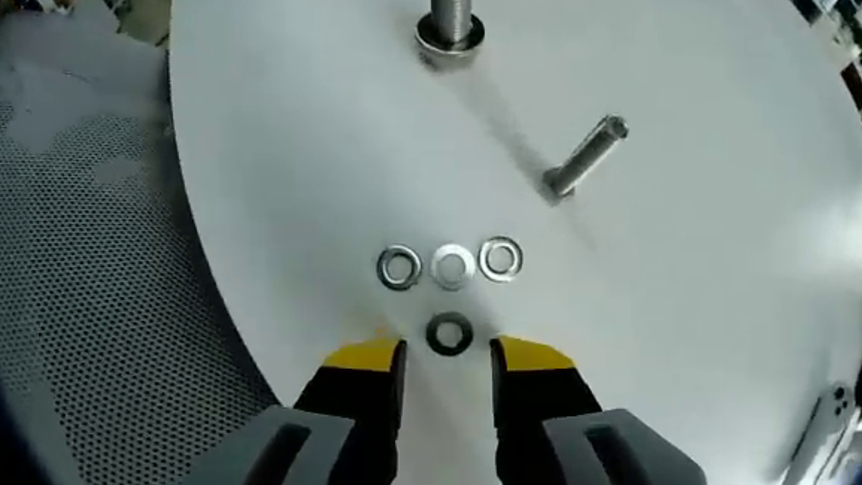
Sliding the loose bolt @ (586, 157) straight sideways out of the frame, which way is the longer trip, left or right?
(1) left (2) right
1
Which way does the loose bolt @ (586, 157) slide in the picture if it's pulled toward the dark washer @ (449, 333), left or right?
(1) left (2) right
1
